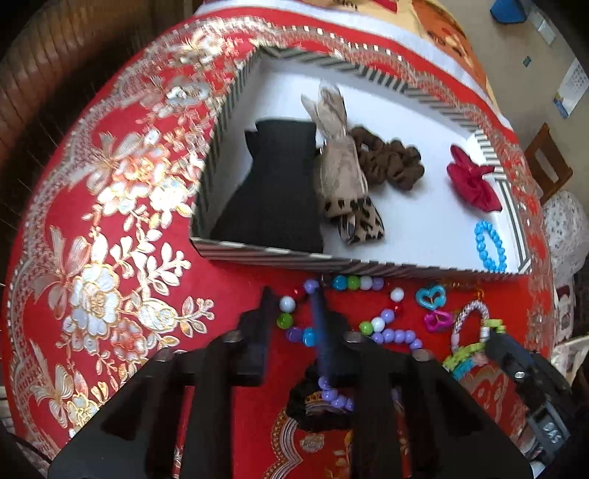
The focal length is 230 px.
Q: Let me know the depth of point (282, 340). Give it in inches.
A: roughly 4.9 in
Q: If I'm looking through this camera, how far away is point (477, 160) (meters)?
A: roughly 0.233 m
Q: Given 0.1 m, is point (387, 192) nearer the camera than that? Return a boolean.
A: false
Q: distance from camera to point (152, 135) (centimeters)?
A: roughly 15.6 cm
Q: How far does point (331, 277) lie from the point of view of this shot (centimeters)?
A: roughly 13.4 cm
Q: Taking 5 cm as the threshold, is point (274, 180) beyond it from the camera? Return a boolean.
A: true
